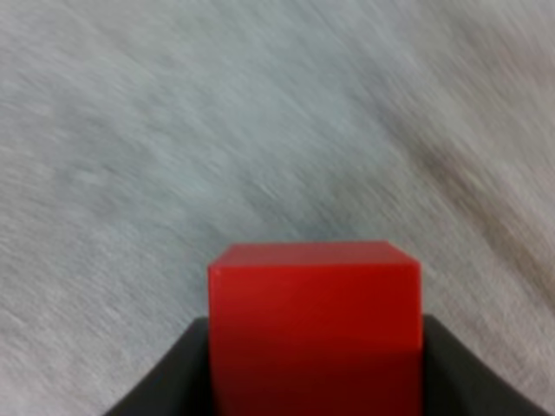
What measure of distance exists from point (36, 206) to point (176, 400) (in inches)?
6.88

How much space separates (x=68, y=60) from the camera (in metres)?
0.228

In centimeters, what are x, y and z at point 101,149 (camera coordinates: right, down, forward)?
(-7.8, -2.9, 22.9)

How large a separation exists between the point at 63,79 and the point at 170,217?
7.5cm

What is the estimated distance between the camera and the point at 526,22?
0.221 metres

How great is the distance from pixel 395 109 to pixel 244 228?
0.269 ft

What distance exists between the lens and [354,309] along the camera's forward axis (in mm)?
106

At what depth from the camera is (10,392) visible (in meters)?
0.235

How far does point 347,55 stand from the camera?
224mm

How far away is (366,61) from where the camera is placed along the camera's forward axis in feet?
0.735

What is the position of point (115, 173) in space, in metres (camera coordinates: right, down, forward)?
(-0.073, -0.018, 0.229)

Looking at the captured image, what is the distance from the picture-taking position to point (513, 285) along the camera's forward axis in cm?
22.6

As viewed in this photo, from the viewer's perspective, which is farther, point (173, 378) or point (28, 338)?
point (28, 338)

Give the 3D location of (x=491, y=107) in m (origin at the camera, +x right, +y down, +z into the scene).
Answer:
(0.087, -0.046, 0.223)

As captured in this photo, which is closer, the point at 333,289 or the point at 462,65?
the point at 333,289

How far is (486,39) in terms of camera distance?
0.222 metres

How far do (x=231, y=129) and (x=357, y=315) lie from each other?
5.47 inches

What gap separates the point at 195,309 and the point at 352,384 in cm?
13.6

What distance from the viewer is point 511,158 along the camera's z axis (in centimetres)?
22.3
